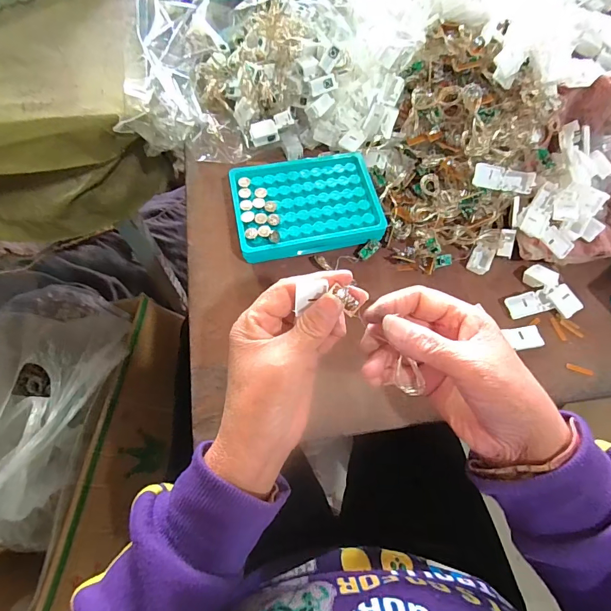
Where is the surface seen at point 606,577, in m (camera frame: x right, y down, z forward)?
(0.173, 0.156, 0.224)

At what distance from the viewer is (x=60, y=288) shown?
0.669 metres

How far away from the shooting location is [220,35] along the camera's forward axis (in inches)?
18.15

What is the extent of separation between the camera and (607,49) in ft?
1.617

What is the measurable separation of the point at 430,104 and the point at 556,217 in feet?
0.507

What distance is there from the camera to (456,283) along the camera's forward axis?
36.5cm

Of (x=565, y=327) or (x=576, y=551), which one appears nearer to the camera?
(x=576, y=551)

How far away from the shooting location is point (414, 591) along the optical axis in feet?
0.776

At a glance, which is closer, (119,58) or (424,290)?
(424,290)

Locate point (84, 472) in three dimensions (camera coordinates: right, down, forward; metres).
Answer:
(-0.279, 0.211, 0.490)

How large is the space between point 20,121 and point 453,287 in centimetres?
44.0

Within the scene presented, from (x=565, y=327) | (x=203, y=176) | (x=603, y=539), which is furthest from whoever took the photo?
(x=203, y=176)

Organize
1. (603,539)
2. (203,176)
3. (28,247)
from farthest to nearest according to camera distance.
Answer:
(28,247) > (203,176) > (603,539)

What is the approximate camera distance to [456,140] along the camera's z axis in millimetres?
358

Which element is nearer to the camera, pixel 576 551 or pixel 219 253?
pixel 576 551

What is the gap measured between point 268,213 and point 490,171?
20.3cm

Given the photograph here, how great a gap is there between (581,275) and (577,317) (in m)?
0.046

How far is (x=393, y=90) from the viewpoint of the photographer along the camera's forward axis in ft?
1.261

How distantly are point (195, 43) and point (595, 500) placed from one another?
21.64 inches

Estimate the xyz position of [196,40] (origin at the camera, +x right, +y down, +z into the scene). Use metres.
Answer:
(-0.126, -0.305, 0.447)

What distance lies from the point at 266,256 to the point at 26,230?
0.377 meters

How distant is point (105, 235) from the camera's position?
0.785 meters

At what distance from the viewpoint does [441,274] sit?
0.366 meters
